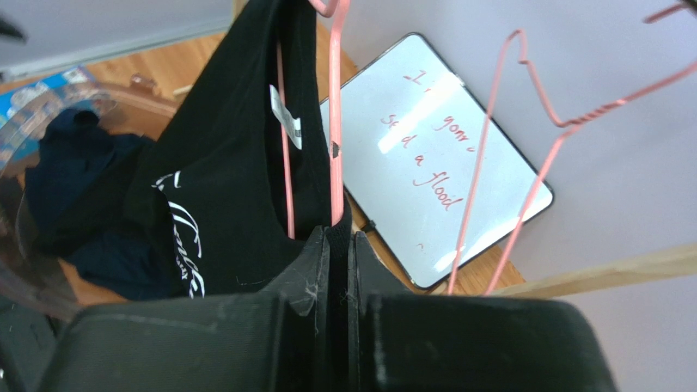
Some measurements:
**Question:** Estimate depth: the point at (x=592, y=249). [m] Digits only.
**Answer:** 0.611

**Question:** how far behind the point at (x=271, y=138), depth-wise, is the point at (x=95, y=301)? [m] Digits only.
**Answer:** 0.311

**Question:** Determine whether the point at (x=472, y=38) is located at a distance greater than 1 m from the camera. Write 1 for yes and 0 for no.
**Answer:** 0

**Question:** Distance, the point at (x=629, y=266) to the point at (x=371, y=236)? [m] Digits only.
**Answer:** 0.435

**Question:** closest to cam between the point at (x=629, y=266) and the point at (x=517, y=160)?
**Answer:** point at (x=629, y=266)

